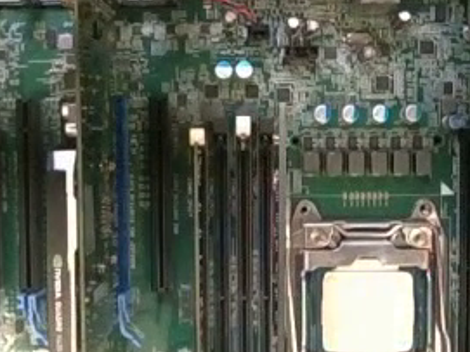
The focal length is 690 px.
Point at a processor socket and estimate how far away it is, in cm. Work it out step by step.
Position in the image: (372, 280)
Endpoints: (291, 309), (444, 306)
Apparent size = sqrt((444 - 291)**2 + (309 - 306)**2) = 153 px
True size ~ 7.2 cm
Depth = focal length * true size / apparent size = 690 * 7.2 / 153 = 32.5 cm
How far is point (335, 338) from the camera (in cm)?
31.7
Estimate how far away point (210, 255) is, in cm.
31.9
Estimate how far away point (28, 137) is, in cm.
31.6
